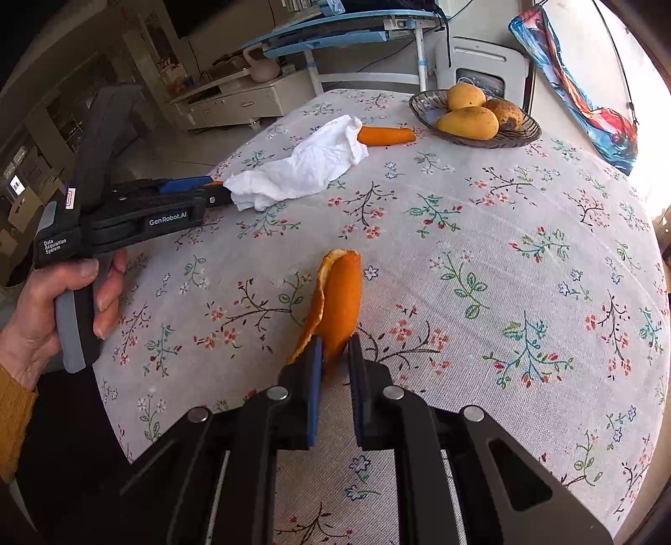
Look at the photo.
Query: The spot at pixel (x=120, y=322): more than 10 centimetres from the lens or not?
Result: Yes
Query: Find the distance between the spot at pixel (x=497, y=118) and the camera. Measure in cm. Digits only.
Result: 17.3
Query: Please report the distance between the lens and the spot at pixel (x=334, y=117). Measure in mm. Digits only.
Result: 274
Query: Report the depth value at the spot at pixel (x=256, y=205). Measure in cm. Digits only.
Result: 18.4
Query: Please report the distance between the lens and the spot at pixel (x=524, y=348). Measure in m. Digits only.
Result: 0.103
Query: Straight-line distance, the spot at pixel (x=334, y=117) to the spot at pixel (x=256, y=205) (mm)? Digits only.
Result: 181
